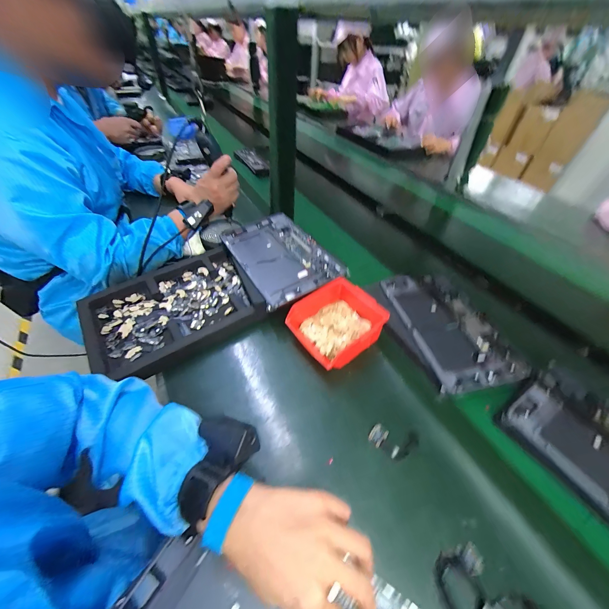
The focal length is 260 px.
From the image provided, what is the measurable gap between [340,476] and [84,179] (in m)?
0.703

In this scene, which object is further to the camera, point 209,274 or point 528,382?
point 209,274

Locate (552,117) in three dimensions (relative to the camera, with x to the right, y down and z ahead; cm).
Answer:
(171.0, -128.7, 179.4)

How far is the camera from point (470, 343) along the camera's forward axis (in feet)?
1.483

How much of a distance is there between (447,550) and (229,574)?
0.763 ft

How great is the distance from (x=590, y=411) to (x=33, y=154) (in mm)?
948

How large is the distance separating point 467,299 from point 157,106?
272.6 cm

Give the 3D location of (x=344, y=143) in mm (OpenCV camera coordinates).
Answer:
(213, -869, 1400)

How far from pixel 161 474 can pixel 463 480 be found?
34.8 cm

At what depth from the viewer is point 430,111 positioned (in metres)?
1.277

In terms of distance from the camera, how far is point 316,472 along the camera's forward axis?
13.16 inches

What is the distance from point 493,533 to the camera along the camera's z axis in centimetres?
29.4

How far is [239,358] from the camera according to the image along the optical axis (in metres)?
0.439

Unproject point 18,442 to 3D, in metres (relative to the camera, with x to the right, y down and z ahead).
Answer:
(-0.252, 0.122, 0.230)

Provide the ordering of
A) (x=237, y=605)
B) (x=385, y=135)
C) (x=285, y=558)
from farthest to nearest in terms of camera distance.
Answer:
1. (x=385, y=135)
2. (x=237, y=605)
3. (x=285, y=558)

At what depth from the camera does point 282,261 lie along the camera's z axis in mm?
538

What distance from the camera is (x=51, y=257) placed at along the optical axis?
1.615ft

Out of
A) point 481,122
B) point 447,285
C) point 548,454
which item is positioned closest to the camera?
point 548,454

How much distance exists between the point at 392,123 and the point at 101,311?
1.414 meters

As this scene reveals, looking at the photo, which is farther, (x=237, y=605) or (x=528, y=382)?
(x=528, y=382)

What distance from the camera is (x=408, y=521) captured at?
0.303 m

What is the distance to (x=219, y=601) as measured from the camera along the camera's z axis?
245mm
